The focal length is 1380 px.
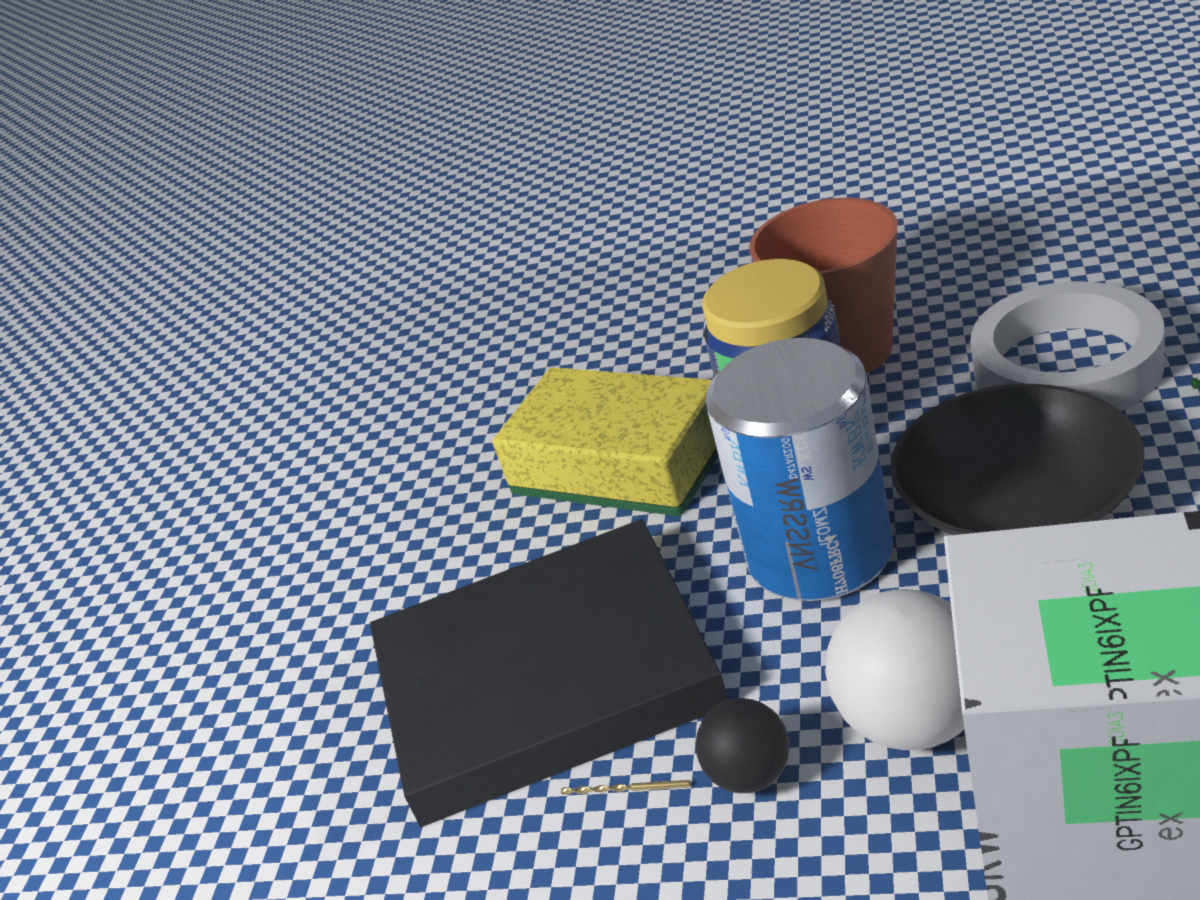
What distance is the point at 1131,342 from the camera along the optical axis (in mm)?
765

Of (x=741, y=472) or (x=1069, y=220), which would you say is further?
(x=1069, y=220)

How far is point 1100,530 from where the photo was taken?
1.293ft

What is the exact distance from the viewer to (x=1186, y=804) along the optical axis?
1.203ft

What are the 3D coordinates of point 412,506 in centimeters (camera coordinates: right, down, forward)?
(-11.1, 3.3, 81.6)

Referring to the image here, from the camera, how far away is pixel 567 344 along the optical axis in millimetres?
917

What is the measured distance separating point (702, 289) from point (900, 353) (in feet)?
0.544

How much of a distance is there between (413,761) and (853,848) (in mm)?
198

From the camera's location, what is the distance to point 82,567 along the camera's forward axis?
33.53 inches

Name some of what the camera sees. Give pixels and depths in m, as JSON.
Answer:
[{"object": "sponge", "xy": [610, 440], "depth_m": 0.749}]

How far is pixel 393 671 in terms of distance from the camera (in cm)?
67.1

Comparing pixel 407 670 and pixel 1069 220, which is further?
pixel 1069 220

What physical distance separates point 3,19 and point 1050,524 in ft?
6.161

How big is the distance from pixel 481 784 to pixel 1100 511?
1.007 ft

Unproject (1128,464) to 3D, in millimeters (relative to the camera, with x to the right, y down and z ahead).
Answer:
(253, 7, 660)

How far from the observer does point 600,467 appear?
0.749 meters

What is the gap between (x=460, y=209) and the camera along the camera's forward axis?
112.4 centimetres

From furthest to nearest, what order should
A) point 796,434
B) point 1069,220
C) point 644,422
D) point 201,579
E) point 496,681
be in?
point 1069,220, point 201,579, point 644,422, point 496,681, point 796,434
